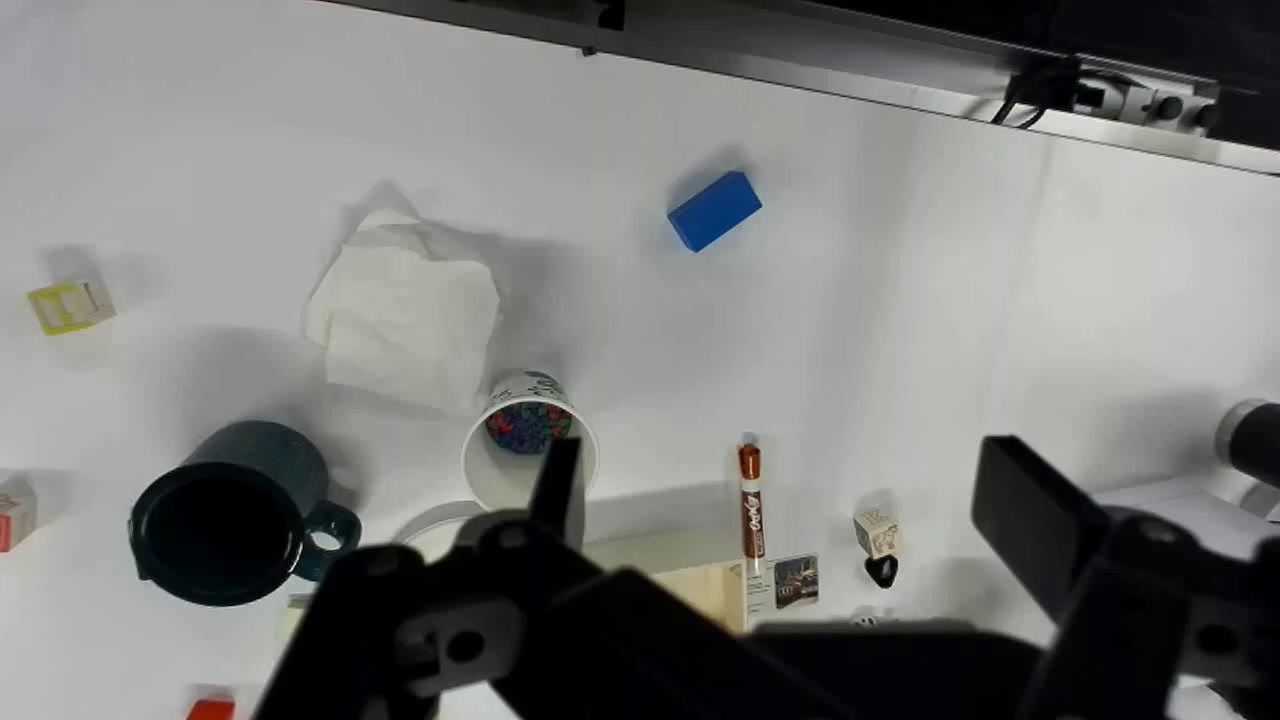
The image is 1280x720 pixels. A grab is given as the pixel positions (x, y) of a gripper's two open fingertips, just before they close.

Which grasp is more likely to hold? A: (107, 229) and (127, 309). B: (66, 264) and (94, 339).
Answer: B

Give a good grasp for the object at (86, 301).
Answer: [[73, 250], [78, 355]]

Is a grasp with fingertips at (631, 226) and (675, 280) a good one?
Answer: No

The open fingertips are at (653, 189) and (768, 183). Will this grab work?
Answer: No

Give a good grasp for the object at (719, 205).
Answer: [[693, 179], [728, 240]]

